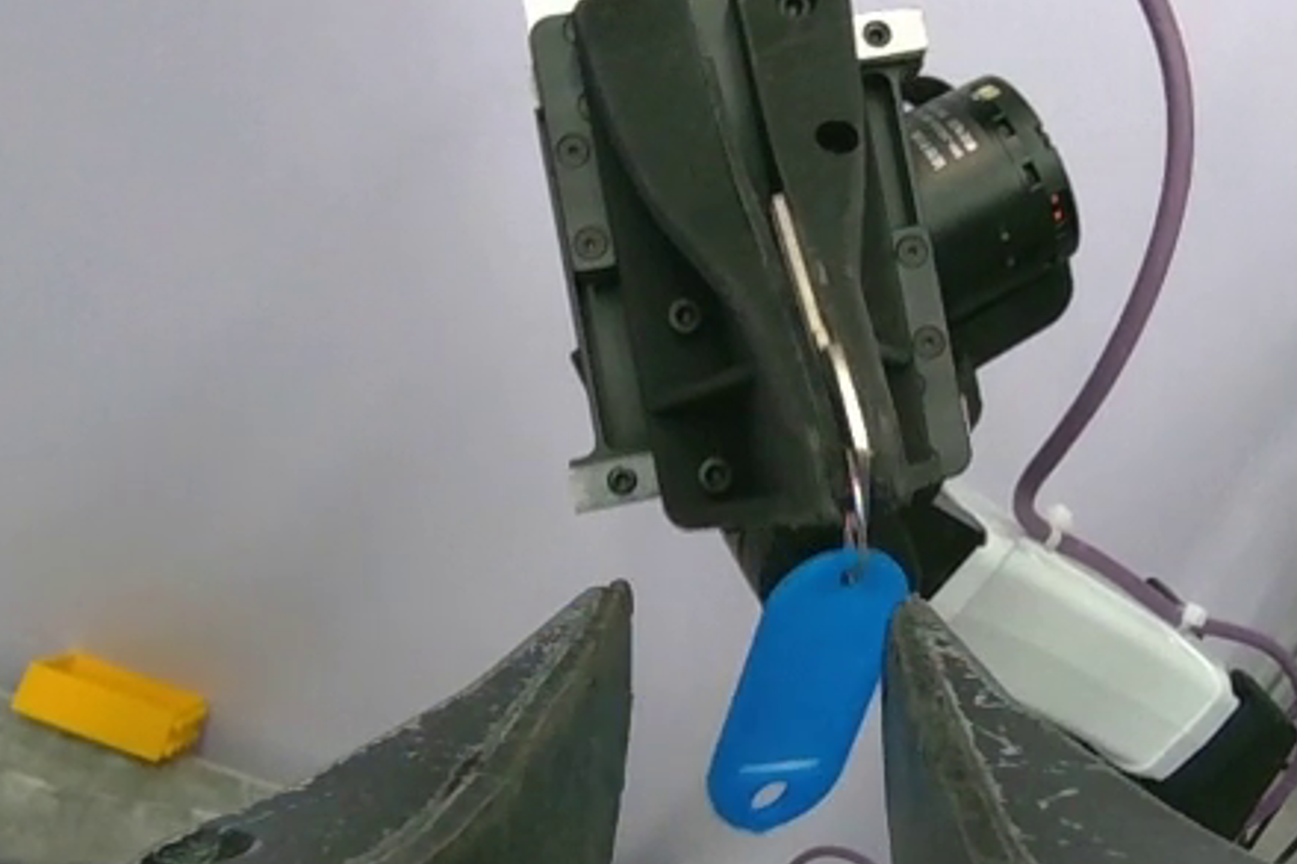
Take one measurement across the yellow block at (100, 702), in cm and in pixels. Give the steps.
Actual size: about 11.2 cm
Edges: (27, 676), (200, 737)
Apparent size = sqrt((200 - 27)^2 + (737 - 676)^2) = 183 px
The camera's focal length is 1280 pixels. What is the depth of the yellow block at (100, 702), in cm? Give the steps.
Depth = focal length * actual size / apparent size = 1280 * 11.2 / 183 = 78.3 cm
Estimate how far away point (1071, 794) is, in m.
0.09
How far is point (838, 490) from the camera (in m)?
0.17
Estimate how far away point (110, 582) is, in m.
0.84
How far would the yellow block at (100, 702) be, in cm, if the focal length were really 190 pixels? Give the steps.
Depth = focal length * actual size / apparent size = 190 * 11.2 / 183 = 11.6 cm
